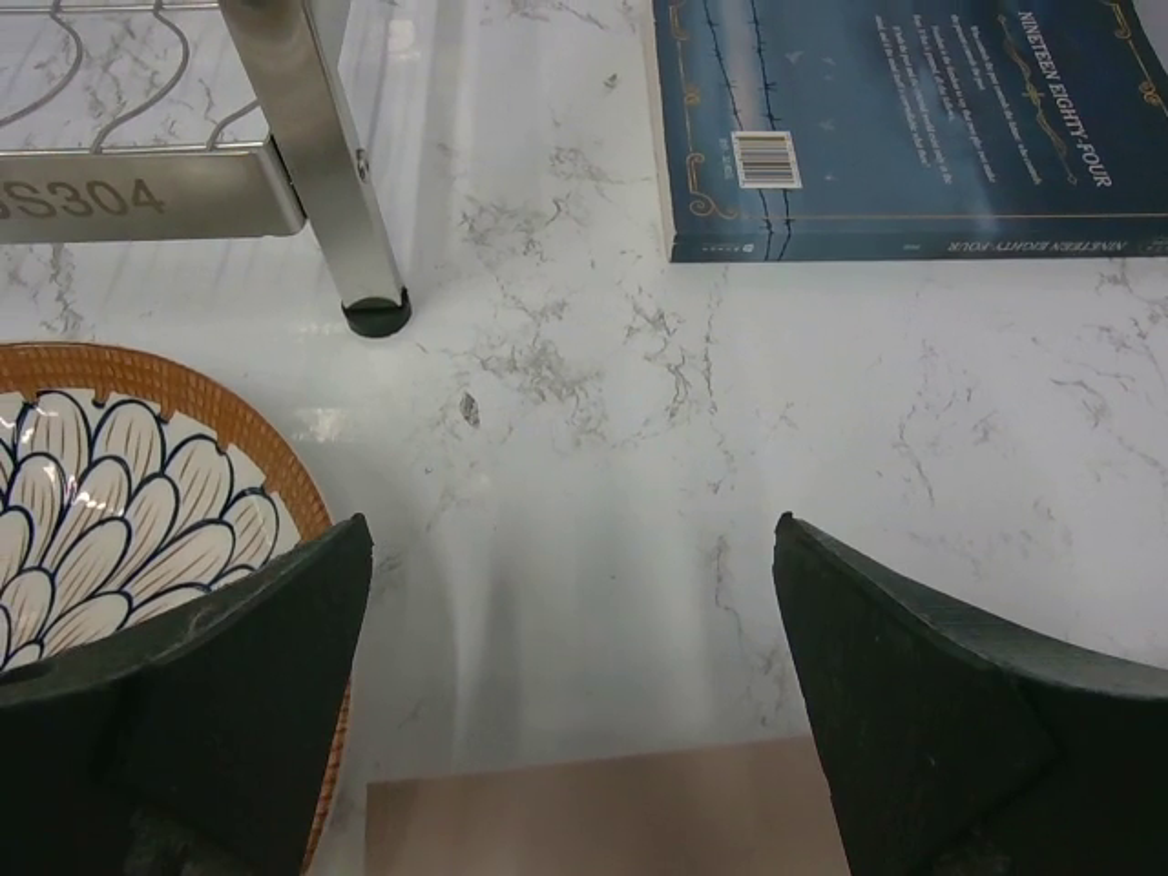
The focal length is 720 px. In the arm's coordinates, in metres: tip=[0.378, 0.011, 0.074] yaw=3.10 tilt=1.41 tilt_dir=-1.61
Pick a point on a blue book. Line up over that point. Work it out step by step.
Blue book: pixel (833, 128)
Spot straight below the gripper: (573, 625)
Error right in the image ≈ 0.101 m
Error up in the image ≈ 0.186 m
Image right, in the arm's axes = (cos(yaw), sin(yaw)) = (cos(3.10), sin(3.10)) = (-0.999, 0.042)
Image up, in the arm's axes = (-sin(yaw), cos(yaw)) = (-0.042, -0.999)
Move = error right × image right + error up × image up = 0.101 × (-0.999, 0.042) + 0.186 × (-0.042, -0.999) = (-0.109, -0.182) m
Target = tip + move = (0.378, 0.011) + (-0.109, -0.182) = (0.269, -0.171) m
Length of the move = √((-0.109)² + (-0.182)²) = 0.212 m
Lined up before moving (within 0.02 m)? 0.212 ≥ 0.02, so no
